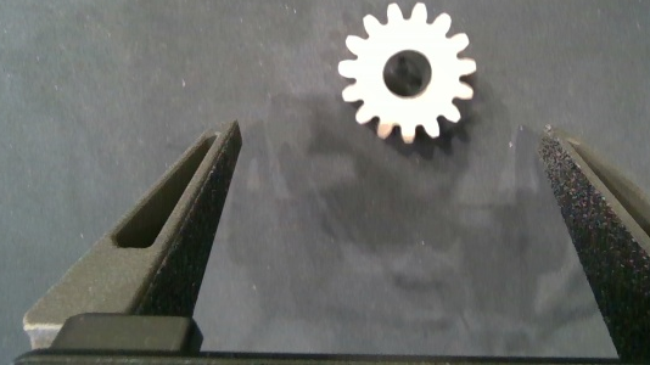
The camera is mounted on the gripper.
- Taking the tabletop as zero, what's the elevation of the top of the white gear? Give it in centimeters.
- 2.4 cm.
